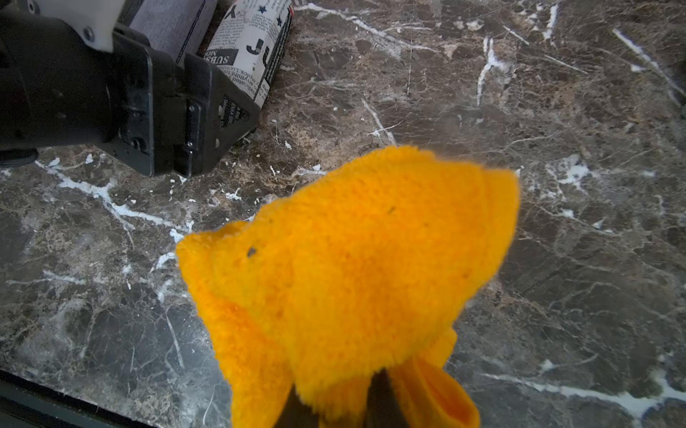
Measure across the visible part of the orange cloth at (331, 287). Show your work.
Physical size ≈ 10.2 cm
Edges: (188, 287), (479, 287)
Size in the image = 479 - 188 = 291 px
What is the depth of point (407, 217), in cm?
6.5
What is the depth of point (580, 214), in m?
0.196
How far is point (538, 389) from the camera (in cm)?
17.6
